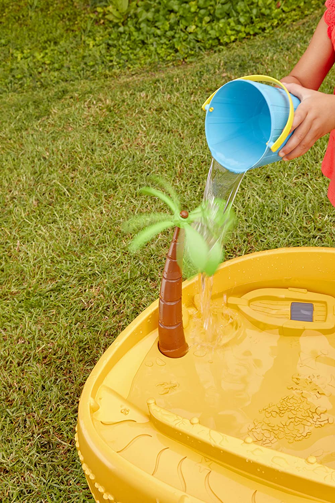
So how far away from us is the bucket rim in this picture?
a: 0.3 m
b: 0.9 m
c: 0.5 m
b: 0.9 m

Does point (19, 320) or the brown palm tree trunk sit farther from the camera?
a: the brown palm tree trunk
b: point (19, 320)
b: point (19, 320)

what is distance between the brown palm tree trunk at pixel (171, 304) and the blue bucket at pixel (248, 122)
a: 0.2 m
b: 0.3 m
b: 0.3 m

Is the distance from the camera to the blue bucket greater than the distance to point (189, 355)?
a: Yes
b: No
b: No

Do you think point (202, 329) or point (45, 340) is closer to the camera?
a: point (202, 329)
b: point (45, 340)
a: point (202, 329)

